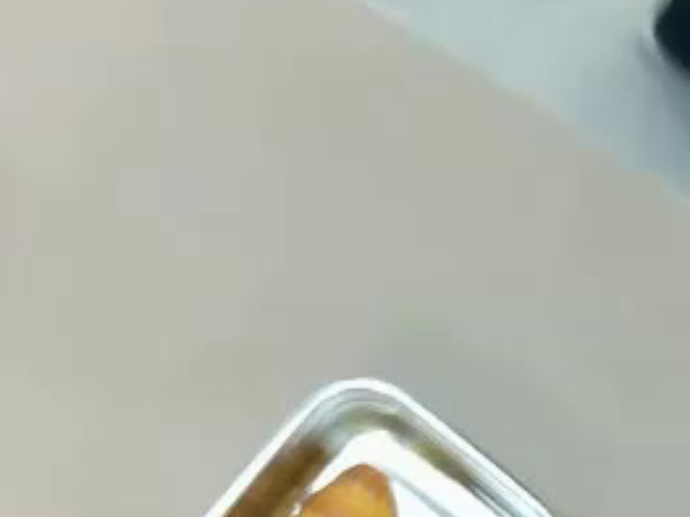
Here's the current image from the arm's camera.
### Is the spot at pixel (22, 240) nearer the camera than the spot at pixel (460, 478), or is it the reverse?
spot at pixel (460, 478)

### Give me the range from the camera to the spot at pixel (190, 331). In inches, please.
18.0

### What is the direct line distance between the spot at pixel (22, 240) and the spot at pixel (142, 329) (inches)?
3.5

